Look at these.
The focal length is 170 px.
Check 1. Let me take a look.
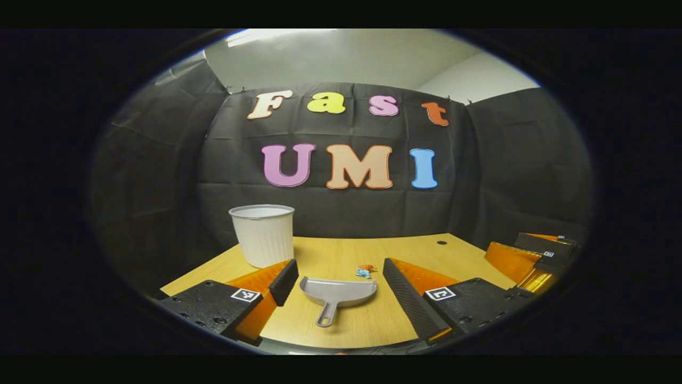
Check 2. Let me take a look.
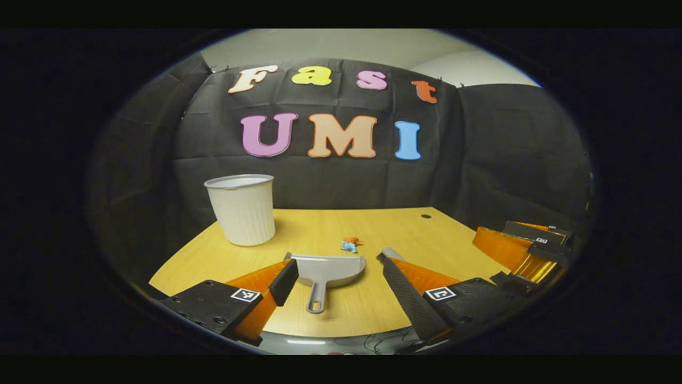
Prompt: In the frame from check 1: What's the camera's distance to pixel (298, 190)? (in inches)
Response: 28.1 inches.

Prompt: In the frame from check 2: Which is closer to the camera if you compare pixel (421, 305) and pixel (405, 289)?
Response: Pixel (421, 305).

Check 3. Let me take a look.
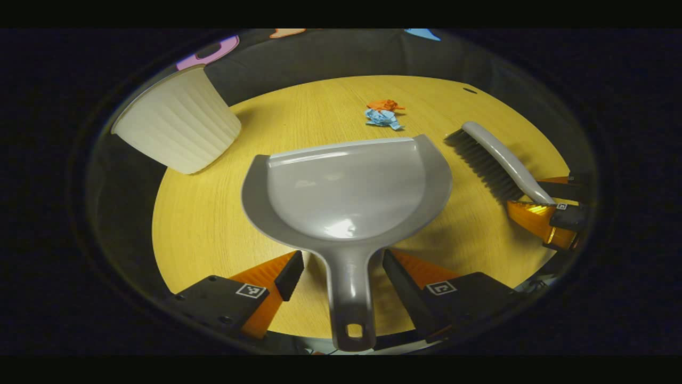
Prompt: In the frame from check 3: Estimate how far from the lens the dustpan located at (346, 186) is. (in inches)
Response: 7.3 inches.

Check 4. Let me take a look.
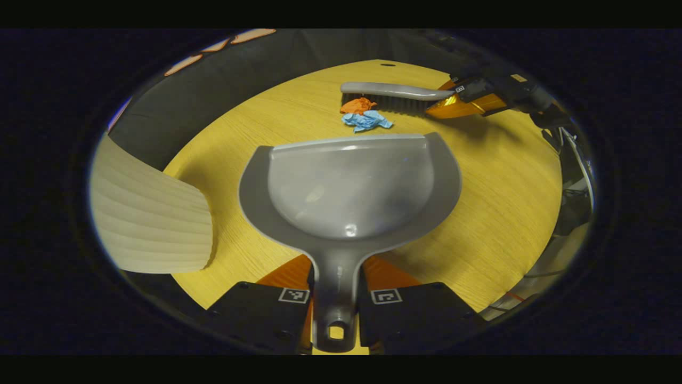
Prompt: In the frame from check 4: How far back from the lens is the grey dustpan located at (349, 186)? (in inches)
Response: 7.3 inches.

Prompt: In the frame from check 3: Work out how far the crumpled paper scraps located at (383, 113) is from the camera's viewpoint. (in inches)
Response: 9.2 inches.

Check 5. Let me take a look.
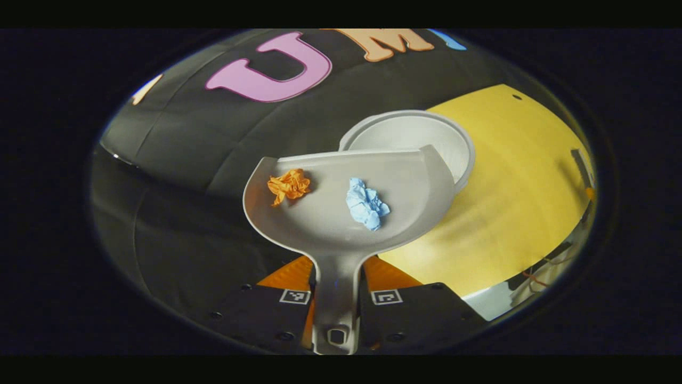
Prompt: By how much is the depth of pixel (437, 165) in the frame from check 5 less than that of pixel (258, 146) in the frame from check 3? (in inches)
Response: 3.7 inches.

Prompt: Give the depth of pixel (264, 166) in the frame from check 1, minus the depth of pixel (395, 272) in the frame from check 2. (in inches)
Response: 23.3 inches.

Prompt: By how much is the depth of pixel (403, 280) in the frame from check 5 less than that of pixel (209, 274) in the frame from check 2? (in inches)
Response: 6.4 inches.

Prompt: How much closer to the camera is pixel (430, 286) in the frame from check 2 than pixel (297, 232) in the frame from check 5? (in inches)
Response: 3.0 inches.

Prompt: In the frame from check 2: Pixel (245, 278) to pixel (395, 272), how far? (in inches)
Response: 4.2 inches.

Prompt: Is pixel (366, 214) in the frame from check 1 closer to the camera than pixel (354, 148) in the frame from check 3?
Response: No.

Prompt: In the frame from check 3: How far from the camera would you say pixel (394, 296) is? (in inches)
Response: 5.1 inches.

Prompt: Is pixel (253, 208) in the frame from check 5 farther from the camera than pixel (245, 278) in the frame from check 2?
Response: Yes.

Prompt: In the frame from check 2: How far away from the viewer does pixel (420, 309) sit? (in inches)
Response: 2.4 inches.

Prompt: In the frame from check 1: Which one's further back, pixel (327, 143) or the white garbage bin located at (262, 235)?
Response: Pixel (327, 143).

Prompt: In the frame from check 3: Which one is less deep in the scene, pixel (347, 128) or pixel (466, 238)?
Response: Pixel (466, 238).

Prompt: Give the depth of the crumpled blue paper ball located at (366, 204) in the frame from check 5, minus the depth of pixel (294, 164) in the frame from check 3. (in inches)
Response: -1.4 inches.

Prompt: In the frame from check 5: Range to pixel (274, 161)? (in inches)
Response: 8.0 inches.

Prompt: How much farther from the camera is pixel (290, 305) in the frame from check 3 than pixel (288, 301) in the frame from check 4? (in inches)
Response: 2.5 inches.

